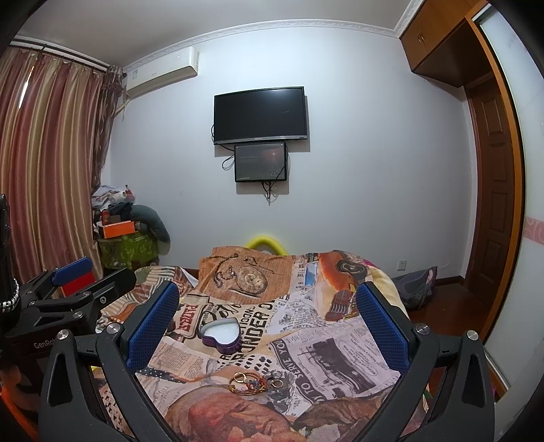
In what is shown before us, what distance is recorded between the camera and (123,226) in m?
1.41

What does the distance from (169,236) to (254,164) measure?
1.04 m

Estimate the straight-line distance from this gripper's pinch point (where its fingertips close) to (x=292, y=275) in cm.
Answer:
82.3

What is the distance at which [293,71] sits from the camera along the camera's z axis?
1.40 meters

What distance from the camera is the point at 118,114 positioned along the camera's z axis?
1719 millimetres

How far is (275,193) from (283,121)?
0.56 meters

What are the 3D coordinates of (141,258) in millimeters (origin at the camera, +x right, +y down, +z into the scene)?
(-1077, 297, 1589)

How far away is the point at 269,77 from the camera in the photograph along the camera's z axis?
1.44m

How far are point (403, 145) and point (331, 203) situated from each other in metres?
0.81

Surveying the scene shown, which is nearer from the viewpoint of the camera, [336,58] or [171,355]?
[171,355]

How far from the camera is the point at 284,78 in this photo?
1424mm

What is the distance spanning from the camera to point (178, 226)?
180.9cm

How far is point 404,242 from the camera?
1510 millimetres

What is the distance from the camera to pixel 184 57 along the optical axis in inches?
53.64

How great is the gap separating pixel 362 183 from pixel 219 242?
1.27 m

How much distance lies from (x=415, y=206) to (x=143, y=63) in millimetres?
3033

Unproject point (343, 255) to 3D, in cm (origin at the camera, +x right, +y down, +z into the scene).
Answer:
(36.9, 14.4, 93.4)

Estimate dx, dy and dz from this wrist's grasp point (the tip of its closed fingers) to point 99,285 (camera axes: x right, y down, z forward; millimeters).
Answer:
(-118, 6, -19)

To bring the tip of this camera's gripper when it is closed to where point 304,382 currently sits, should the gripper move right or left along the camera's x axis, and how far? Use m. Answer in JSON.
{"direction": "right", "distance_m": 0.066}

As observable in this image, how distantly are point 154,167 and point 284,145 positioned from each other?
1227mm

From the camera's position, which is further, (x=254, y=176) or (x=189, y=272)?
(x=254, y=176)

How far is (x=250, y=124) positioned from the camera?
1.48 meters

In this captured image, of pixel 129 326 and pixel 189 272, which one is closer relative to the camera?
pixel 129 326

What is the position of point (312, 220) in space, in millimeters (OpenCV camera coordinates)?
(368, -31, 1611)

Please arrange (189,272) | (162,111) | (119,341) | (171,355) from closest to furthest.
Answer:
1. (119,341)
2. (171,355)
3. (189,272)
4. (162,111)

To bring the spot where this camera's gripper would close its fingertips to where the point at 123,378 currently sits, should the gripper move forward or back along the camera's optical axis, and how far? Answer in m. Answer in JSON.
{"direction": "back", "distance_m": 0.087}

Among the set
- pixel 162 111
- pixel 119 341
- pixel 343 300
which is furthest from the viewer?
pixel 162 111
